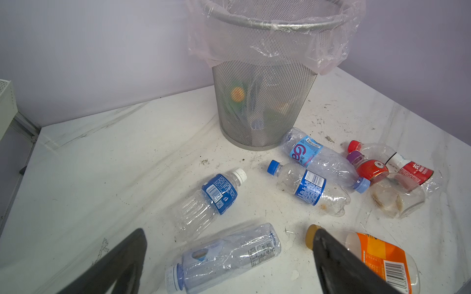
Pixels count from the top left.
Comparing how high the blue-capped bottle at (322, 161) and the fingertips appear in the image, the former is higher.
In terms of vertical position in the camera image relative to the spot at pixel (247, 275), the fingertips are further up.
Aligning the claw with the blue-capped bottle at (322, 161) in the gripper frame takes 206 mm right and 108 mm down.
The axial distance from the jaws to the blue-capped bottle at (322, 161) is 247 mm.
